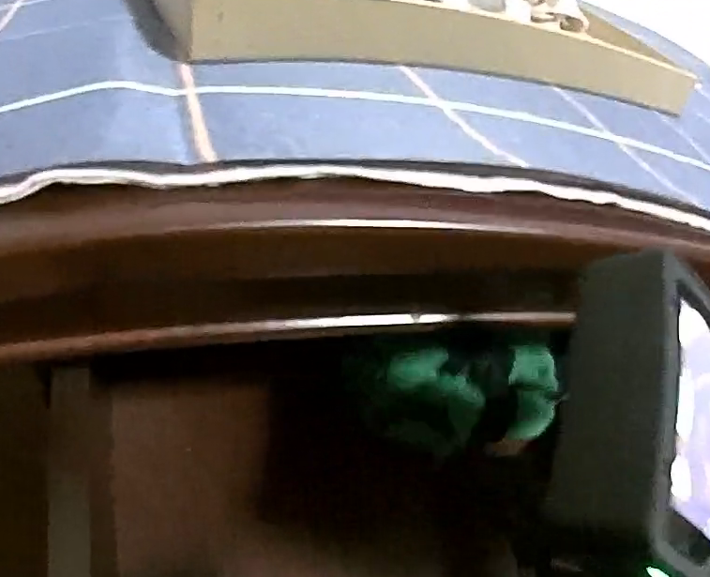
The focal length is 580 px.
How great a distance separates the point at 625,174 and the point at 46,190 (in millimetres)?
199

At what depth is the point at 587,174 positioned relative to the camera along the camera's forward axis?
0.634 ft

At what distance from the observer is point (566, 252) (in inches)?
7.03

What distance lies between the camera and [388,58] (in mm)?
239

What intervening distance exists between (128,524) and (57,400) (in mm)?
79

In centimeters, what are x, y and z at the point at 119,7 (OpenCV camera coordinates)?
(-11.3, -15.8, 26.4)

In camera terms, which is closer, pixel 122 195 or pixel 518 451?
pixel 122 195

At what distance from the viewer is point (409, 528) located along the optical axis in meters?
0.245

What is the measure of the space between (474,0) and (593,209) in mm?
141

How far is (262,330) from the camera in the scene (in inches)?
7.13

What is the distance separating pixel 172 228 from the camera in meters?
0.137

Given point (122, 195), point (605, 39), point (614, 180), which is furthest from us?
point (605, 39)

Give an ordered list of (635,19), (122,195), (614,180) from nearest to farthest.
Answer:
(122,195), (614,180), (635,19)

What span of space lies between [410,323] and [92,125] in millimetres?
121

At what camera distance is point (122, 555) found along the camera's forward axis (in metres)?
0.200

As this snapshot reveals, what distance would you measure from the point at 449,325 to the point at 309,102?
0.091 metres

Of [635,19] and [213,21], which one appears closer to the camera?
[213,21]

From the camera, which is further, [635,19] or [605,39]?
[635,19]

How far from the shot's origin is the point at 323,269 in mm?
159

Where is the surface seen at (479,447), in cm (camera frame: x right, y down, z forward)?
(6.5, 7.7, 27.9)

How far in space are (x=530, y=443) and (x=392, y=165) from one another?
158 mm

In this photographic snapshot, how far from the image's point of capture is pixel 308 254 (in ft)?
0.506

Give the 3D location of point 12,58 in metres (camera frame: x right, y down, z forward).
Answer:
(-0.137, -0.109, 0.203)
